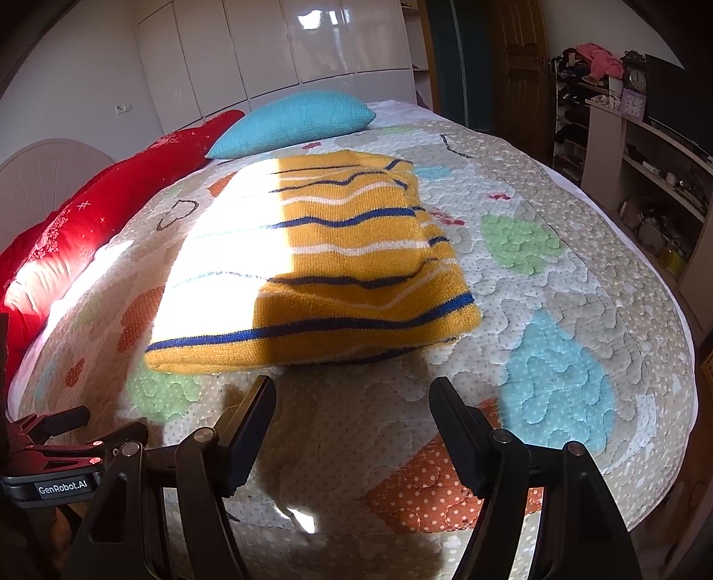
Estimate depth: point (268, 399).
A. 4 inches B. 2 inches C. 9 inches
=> A
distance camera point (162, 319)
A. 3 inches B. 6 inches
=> B
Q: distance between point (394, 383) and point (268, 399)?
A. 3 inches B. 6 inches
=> A
